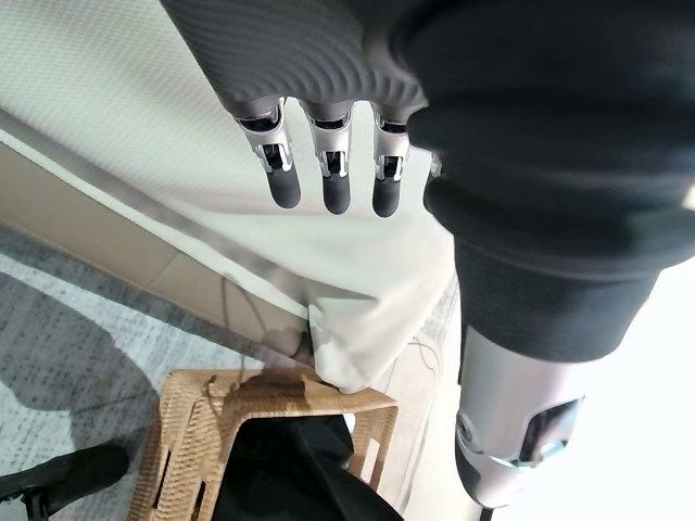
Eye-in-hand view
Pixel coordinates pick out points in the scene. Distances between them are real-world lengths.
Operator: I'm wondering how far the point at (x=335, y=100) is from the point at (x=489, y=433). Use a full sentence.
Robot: From the point at (x=489, y=433) to the point at (x=335, y=100) it is 8.6cm.
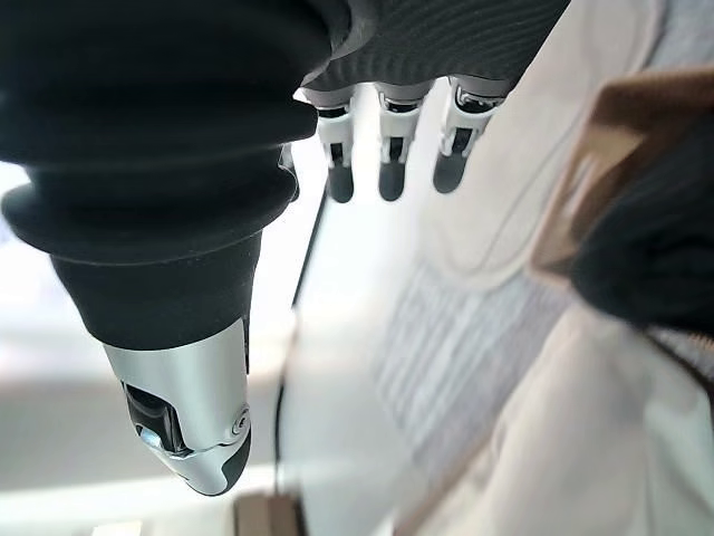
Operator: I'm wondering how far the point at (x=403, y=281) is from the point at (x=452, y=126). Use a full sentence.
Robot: From the point at (x=452, y=126) to the point at (x=403, y=281) it is 106.5cm.
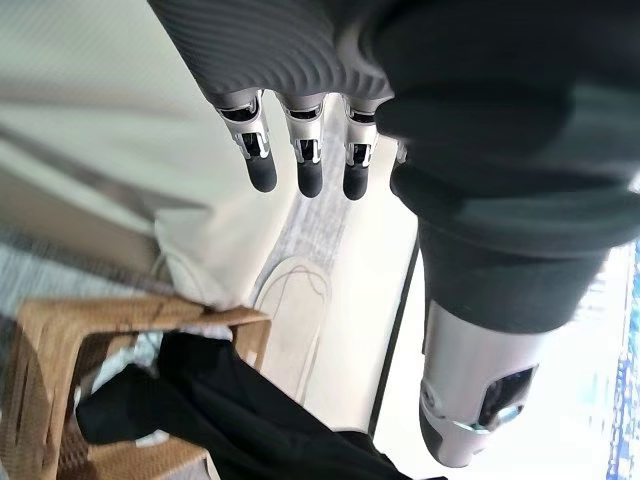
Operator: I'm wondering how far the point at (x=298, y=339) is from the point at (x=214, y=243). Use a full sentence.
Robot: From the point at (x=214, y=243) to the point at (x=298, y=339) it is 81.7cm.
